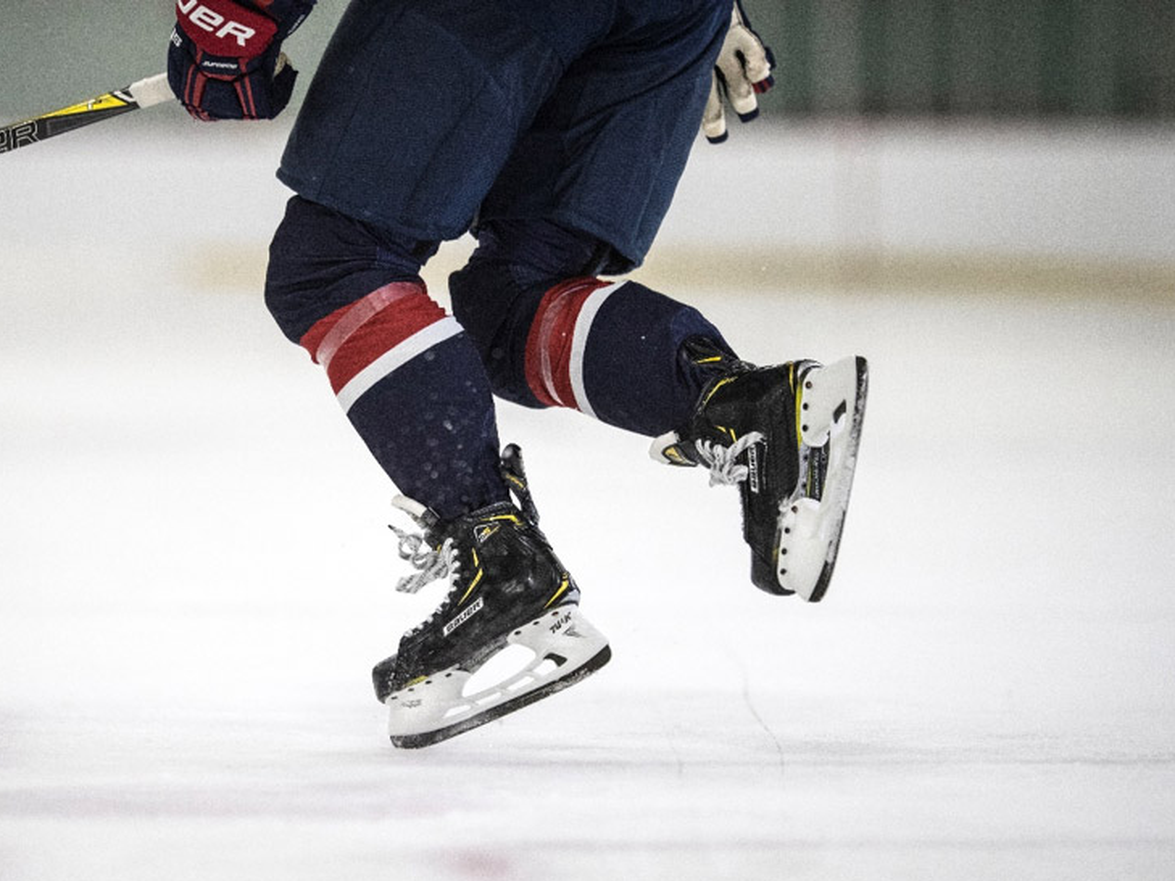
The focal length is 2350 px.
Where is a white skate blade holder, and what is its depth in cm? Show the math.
Location: (830, 501)
Edges: (801, 595), (843, 359)
Apparent span = sqrt((843 - 801)^2 + (595 - 359)^2) = 240 px
Real span: about 28.2 cm
Depth = focal length * real span / apparent span = 2350 * 28.2 / 240 = 276.1 cm
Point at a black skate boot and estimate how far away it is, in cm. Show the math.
Location: (482, 619)
Edges: (437, 741), (518, 448)
Apparent span = sqrt((518 - 437)^2 + (741 - 448)^2) = 304 px
Real span: about 34.8 cm
Depth = focal length * real span / apparent span = 2350 * 34.8 / 304 = 269.0 cm
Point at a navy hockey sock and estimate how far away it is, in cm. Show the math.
Location: (387, 355)
Edges: (290, 200), (484, 503)
Apparent span = sqrt((484 - 290)^2 + (503 - 200)^2) = 360 px
Real span: about 42.0 cm
Depth = focal length * real span / apparent span = 2350 * 42.0 / 360 = 274.2 cm
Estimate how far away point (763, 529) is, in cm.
283.2
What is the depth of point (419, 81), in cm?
270.5
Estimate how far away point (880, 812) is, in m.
2.458
